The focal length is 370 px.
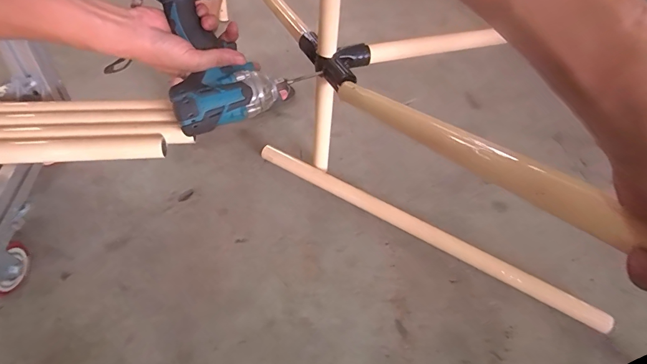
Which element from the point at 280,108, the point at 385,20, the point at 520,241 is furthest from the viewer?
the point at 385,20

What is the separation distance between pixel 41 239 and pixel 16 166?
0.475 feet

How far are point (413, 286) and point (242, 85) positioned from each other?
0.37 metres

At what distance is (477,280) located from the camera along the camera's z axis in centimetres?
56.0

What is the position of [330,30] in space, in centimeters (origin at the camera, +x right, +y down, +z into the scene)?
(0.9, -20.2, 49.5)

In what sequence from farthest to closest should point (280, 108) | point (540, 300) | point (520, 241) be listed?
1. point (280, 108)
2. point (520, 241)
3. point (540, 300)

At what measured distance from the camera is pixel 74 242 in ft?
1.84

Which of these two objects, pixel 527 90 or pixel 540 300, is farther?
pixel 527 90

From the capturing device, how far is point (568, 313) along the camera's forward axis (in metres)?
0.53

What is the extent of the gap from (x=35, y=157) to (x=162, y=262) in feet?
0.68

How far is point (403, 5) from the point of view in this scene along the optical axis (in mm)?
1341

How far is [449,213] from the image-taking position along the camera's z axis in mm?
644

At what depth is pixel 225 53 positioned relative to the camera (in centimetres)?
44.6

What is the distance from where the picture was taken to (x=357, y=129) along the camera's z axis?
0.80m

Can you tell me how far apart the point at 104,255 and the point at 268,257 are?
238mm

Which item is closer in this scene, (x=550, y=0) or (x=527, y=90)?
(x=550, y=0)

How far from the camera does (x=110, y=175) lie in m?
0.64

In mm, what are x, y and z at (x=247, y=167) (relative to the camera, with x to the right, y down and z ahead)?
(-141, -27, 686)

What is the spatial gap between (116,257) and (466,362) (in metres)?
0.50

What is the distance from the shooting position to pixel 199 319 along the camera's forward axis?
491mm

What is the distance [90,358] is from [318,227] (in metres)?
0.34

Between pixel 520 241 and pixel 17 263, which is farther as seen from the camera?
pixel 520 241

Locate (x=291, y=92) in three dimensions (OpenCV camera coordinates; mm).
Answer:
(-73, -202, 842)
